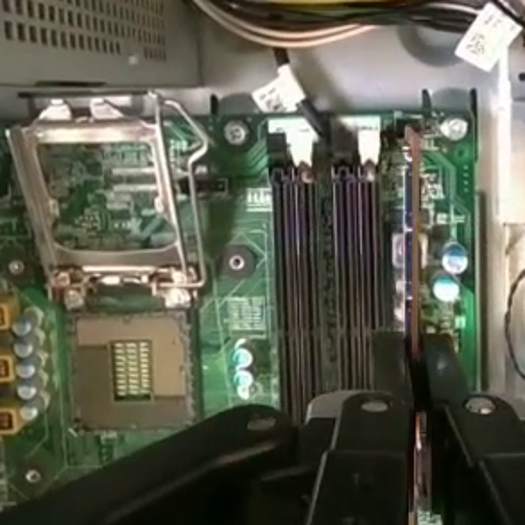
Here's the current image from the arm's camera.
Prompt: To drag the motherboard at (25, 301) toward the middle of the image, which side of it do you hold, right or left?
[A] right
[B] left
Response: A

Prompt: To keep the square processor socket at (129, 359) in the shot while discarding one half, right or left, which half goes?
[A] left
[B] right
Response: B

